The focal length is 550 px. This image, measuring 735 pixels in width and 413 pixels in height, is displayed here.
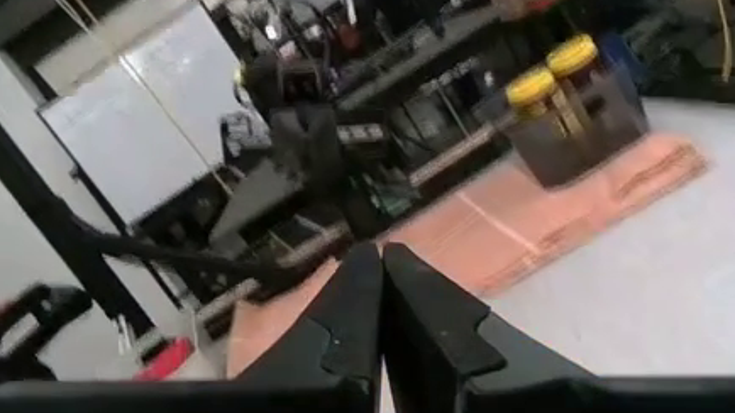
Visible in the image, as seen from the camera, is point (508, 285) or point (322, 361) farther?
point (508, 285)

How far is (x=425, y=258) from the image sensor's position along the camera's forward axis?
0.632m

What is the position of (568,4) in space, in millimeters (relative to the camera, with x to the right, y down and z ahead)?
(748, -760, 2069)

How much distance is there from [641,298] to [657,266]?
0.033 m

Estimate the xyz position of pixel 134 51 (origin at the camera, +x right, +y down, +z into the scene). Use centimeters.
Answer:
(-134.5, -89.2, 304.1)

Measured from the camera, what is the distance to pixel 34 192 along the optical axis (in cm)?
71.8

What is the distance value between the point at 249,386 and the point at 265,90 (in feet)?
2.126

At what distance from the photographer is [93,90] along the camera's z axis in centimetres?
305.6

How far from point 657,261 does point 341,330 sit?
0.407 metres

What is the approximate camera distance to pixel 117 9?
3214 mm

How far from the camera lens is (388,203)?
0.823m

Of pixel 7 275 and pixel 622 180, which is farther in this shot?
pixel 7 275

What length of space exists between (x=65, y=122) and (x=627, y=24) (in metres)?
3.115

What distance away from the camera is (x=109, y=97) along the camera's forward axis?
10.088 feet

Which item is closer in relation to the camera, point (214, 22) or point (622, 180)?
point (622, 180)

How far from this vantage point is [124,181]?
3.188m

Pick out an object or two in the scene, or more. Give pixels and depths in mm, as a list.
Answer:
- yellow-capped jars (552,87): 571 mm

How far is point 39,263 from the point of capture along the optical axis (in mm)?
2879
